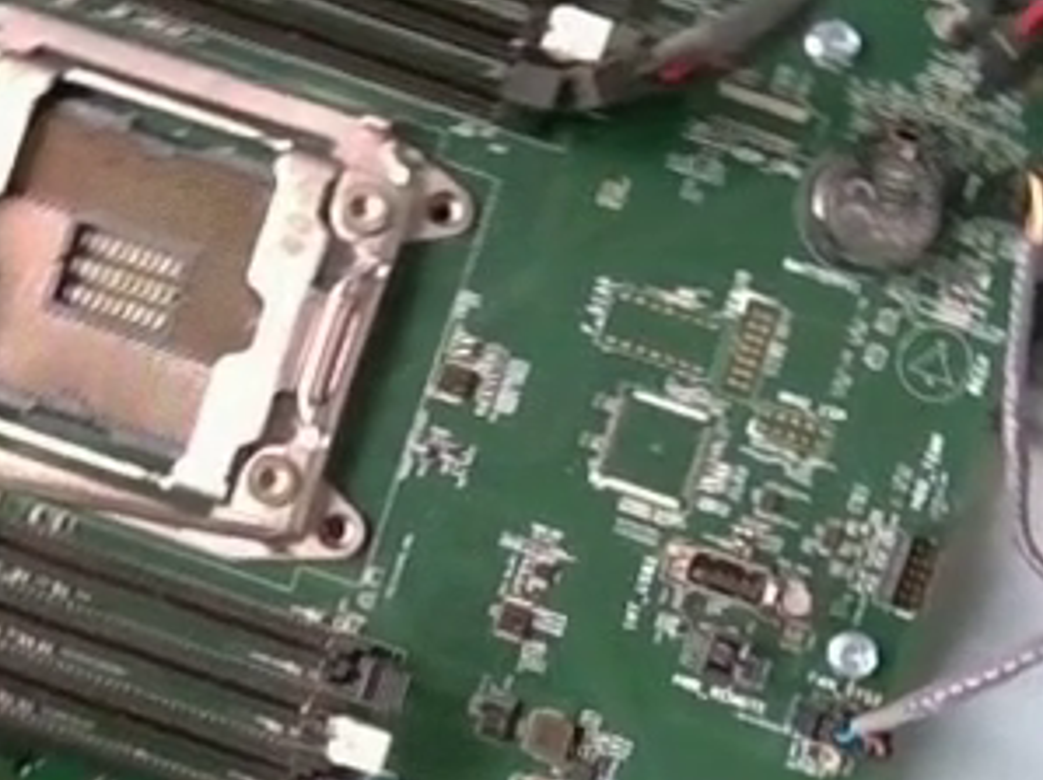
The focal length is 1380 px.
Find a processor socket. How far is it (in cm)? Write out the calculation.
Position in the image: (131, 253)
Edge pixels: (53, 500), (194, 64)
Apparent span = √((194 - 53)² + (500 - 64)²) = 458 px
Real span ≈ 7.6 cm
Depth = focal length · real span / apparent span = 1380 · 7.6 / 458 = 22.9 cm
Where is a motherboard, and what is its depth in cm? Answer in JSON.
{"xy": [5, 421], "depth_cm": 22.5}
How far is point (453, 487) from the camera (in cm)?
23.0
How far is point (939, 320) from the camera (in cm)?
22.9
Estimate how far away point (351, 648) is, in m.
0.22
